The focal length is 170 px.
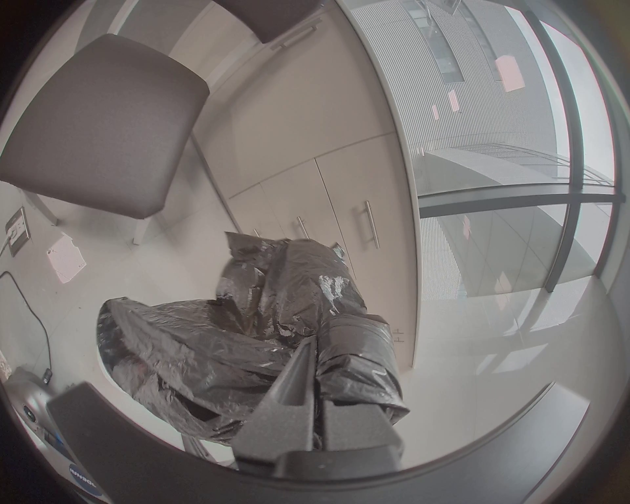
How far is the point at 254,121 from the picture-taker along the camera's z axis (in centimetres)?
42.1

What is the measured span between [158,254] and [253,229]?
0.40 m

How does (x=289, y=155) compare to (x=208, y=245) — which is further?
(x=208, y=245)

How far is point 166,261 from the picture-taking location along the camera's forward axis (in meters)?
0.51

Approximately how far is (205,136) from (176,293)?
0.62 meters

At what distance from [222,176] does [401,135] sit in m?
0.64

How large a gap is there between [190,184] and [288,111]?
528mm

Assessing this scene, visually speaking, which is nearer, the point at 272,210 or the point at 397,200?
the point at 397,200

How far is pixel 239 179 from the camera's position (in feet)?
1.91

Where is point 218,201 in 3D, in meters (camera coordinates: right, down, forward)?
(-0.461, -0.246, 0.723)

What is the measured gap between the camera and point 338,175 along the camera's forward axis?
43.3cm

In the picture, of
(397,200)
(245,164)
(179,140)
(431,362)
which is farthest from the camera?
(431,362)

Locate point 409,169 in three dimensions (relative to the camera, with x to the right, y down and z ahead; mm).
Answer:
(221, -199, 345)

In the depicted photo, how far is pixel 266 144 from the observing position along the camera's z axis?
0.46 m

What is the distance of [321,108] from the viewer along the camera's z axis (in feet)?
1.12

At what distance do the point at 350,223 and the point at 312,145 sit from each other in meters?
0.25

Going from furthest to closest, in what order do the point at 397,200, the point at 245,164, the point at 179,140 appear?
the point at 245,164, the point at 397,200, the point at 179,140

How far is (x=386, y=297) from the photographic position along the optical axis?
625 millimetres

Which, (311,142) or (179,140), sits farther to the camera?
(311,142)

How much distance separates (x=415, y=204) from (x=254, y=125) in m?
0.52

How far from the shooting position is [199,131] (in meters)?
0.51

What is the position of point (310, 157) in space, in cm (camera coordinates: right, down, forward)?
(-1.4, -26.5, 43.2)

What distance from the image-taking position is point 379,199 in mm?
426
